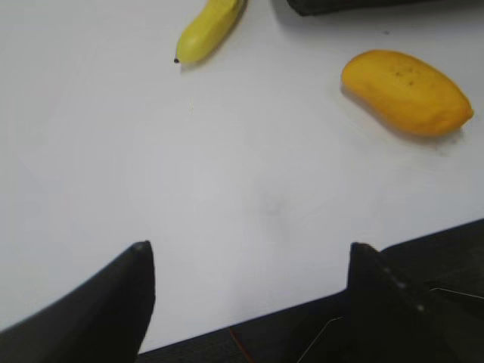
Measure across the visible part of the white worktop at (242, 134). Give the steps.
Real size ≈ 35.8 cm
Edge pixels: (242, 19), (242, 320)
Size in the image = 320 − 19 = 301 px
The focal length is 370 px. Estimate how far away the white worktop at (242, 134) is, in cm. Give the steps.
Depth = focal length × real size / size in the image = 370 × 35.8 / 301 = 44.0 cm
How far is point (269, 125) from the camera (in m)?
0.430
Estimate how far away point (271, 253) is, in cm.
37.8
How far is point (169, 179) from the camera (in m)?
0.410
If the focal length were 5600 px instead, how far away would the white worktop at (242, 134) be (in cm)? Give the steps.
Depth = focal length × real size / size in the image = 5600 × 35.8 / 301 = 666.0 cm
